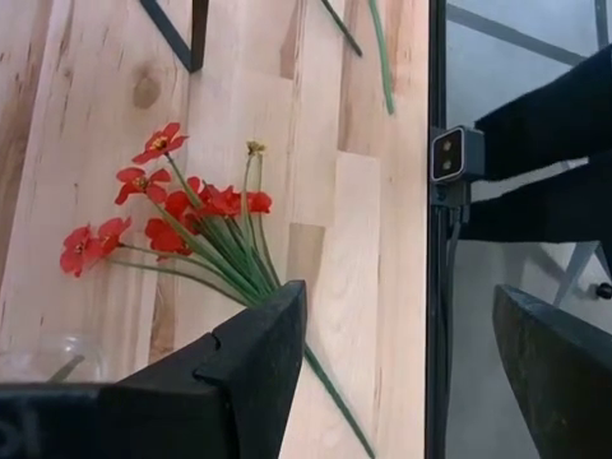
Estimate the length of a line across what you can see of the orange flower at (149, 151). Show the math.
Real span: about 3.0 cm
Opposite edges: (134, 161), (176, 134)
Apparent span = sqrt((176 - 134)^2 + (161 - 134)^2) = 50 px
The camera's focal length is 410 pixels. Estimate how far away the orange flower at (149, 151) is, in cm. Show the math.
Depth = focal length * real span / apparent span = 410 * 3.0 / 50 = 24.6 cm
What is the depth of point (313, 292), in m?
0.343
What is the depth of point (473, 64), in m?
1.609
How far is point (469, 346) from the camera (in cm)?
141.0
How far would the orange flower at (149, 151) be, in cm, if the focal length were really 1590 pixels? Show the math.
Depth = focal length * real span / apparent span = 1590 * 3.0 / 50 = 95.4 cm
